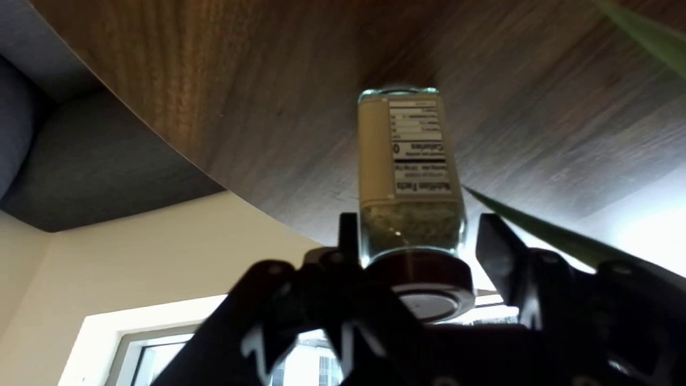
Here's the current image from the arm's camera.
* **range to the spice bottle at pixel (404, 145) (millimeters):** 168
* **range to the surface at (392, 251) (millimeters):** 148
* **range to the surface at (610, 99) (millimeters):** 203
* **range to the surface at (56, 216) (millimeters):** 1097
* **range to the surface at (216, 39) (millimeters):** 176
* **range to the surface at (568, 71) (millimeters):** 190
